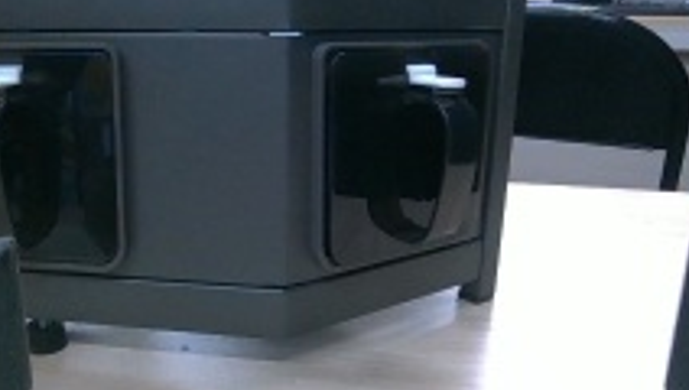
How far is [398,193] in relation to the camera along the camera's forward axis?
25.1 centimetres

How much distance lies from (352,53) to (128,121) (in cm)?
7.9

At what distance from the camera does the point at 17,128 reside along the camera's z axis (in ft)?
0.740

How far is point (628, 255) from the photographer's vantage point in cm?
42.0

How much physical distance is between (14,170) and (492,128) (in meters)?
0.182

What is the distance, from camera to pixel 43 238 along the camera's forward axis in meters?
0.249

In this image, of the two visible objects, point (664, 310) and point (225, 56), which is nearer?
point (225, 56)

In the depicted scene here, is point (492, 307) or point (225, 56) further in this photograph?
point (492, 307)

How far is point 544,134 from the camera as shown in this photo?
1.026m

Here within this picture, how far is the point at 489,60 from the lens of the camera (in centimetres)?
27.5

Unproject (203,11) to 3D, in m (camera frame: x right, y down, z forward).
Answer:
(-0.046, -0.059, 0.226)

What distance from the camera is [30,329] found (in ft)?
0.870

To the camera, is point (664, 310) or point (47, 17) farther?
point (664, 310)

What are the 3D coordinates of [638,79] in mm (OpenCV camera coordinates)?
(357, -140, 902)

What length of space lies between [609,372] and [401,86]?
13.2 cm

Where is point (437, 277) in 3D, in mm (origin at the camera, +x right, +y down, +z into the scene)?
(38, 35, 298)

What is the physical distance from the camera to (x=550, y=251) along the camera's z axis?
16.52 inches

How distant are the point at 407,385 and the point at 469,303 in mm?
89

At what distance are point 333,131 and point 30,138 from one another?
10.2 centimetres

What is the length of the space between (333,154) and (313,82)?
2.5 centimetres

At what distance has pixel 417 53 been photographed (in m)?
0.256
